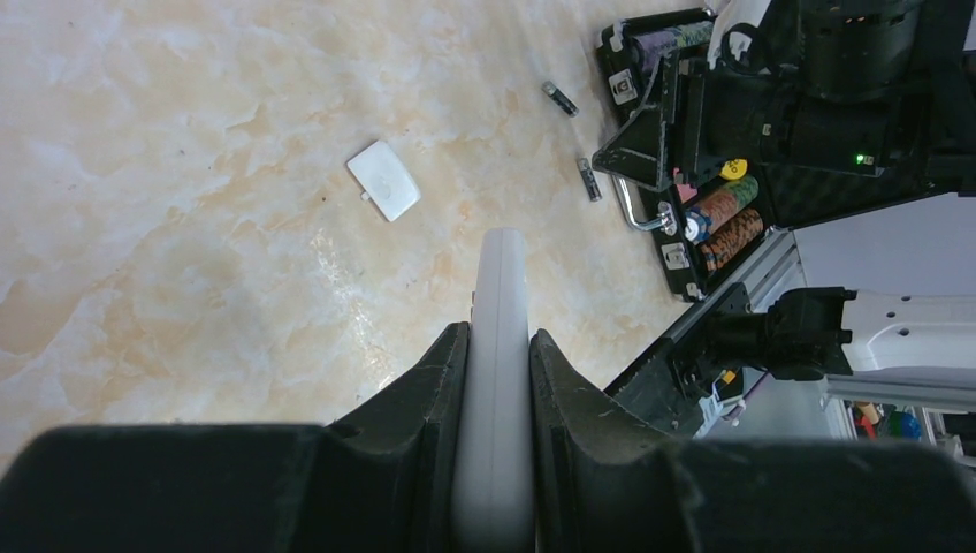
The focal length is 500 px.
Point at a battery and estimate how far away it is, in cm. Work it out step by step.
Position in the image: (550, 89)
Edge pixels: (544, 83), (575, 115)
Apparent span = √((575 − 544)² + (115 − 83)²) = 45 px
Physical span ≈ 4.3 cm
Distance from the camera = focal length × physical span ÷ apparent span = 500 × 4.3 ÷ 45 = 47.8 cm
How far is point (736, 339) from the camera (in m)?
0.56
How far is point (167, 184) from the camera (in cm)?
26.3
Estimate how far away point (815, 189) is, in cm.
62.7
